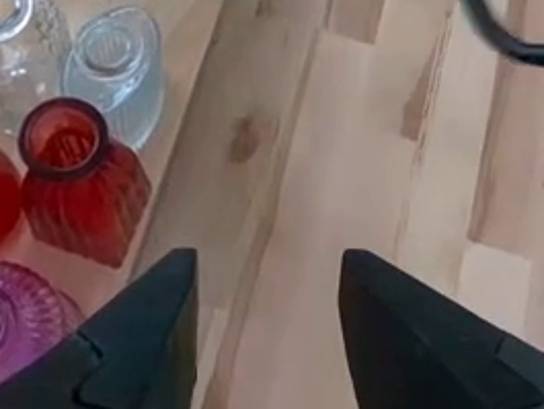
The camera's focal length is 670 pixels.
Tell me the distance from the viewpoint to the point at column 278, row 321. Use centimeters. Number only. 41
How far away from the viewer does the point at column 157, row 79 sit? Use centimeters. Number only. 35
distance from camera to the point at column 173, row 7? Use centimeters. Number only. 42
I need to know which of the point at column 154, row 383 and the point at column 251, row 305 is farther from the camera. point at column 251, row 305
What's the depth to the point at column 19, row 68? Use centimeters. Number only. 31
